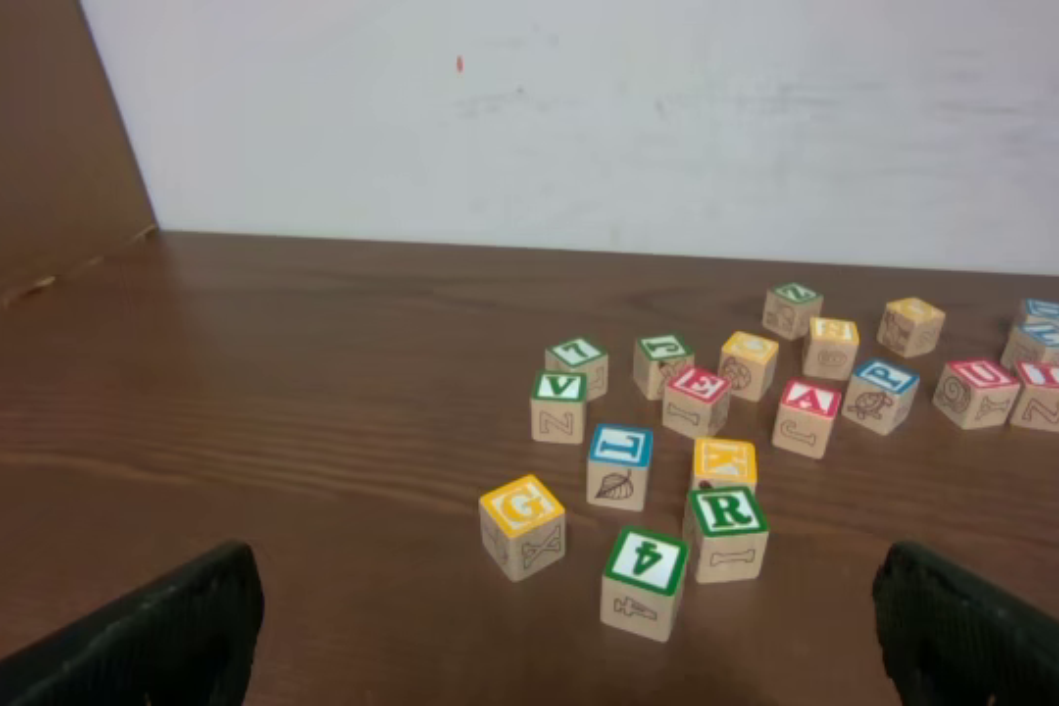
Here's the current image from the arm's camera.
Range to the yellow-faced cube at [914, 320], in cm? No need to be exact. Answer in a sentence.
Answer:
Looking through the camera, the yellow-faced cube at [914, 320] is about 44cm away.
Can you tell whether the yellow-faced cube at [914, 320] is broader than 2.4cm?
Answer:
yes
